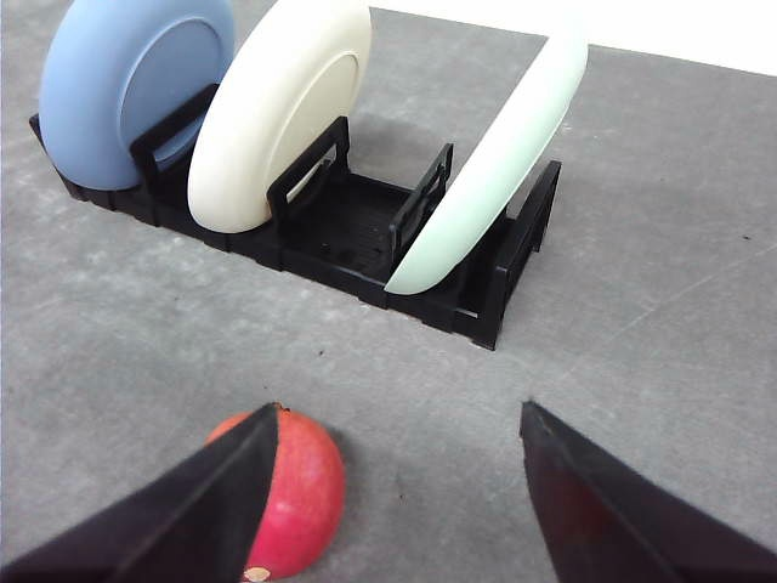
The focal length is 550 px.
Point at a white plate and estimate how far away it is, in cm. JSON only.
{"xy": [522, 130], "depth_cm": 25.6}
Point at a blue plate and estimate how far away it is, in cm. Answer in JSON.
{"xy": [125, 61], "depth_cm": 35.7}
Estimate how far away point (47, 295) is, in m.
0.41
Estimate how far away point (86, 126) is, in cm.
36.6
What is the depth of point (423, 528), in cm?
30.0
